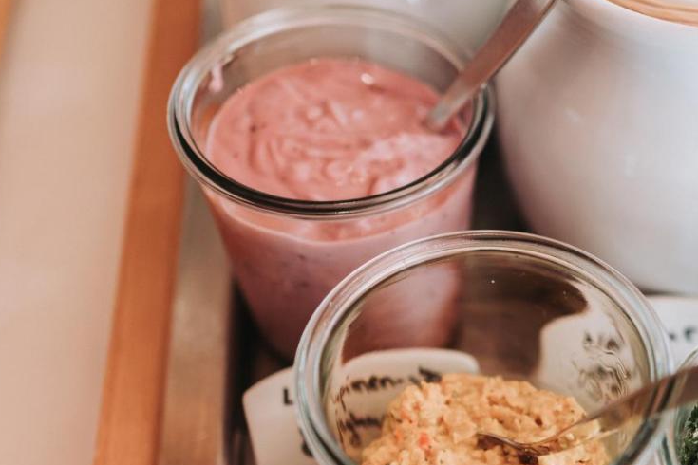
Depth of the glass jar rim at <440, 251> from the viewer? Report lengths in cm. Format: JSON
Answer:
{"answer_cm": 46.5}
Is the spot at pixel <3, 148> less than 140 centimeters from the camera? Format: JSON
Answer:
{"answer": true}
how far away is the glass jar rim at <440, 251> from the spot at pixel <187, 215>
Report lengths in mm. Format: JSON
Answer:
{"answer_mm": 154}
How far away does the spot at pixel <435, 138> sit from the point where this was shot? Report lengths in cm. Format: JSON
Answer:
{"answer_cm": 52.1}
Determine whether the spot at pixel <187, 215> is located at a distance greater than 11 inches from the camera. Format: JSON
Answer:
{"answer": true}
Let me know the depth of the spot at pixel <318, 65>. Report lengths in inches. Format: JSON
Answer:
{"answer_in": 21.5}
